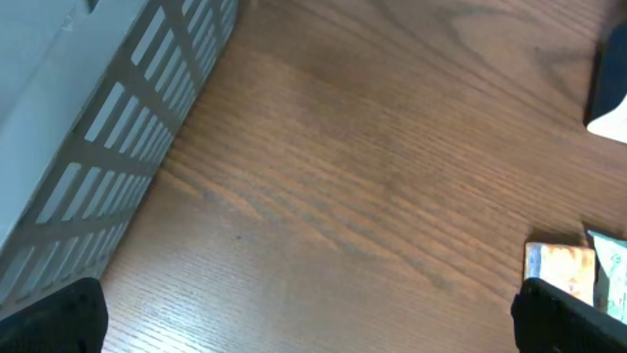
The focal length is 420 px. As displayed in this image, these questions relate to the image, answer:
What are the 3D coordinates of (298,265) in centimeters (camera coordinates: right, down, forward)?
(-1.4, 7.8, 37.9)

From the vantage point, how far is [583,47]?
43.0cm

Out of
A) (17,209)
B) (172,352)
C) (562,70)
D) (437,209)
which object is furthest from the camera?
(562,70)

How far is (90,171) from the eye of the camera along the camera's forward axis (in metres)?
0.185

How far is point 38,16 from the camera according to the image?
1.138 ft

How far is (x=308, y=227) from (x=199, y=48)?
0.185 metres

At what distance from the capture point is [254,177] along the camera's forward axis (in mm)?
381

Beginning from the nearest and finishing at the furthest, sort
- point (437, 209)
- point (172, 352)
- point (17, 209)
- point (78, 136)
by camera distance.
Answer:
point (17, 209)
point (78, 136)
point (172, 352)
point (437, 209)

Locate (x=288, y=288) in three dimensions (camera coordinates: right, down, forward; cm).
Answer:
(-2.3, 9.8, 37.6)

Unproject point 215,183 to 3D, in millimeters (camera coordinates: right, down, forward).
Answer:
(-88, 6, 377)

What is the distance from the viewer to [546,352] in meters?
0.083

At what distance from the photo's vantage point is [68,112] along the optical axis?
0.134 metres

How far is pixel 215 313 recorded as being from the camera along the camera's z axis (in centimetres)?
36.7

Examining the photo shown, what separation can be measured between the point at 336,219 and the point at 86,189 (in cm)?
23.3

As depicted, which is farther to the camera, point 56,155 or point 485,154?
point 485,154

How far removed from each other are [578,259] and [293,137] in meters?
0.275

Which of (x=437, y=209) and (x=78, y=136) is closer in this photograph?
(x=78, y=136)

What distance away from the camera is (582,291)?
0.375 meters

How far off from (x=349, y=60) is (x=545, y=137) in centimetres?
20.8

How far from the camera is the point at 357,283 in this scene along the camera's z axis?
0.383 metres

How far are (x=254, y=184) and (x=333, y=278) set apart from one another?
0.359 ft

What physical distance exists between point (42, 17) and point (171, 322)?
0.926ft
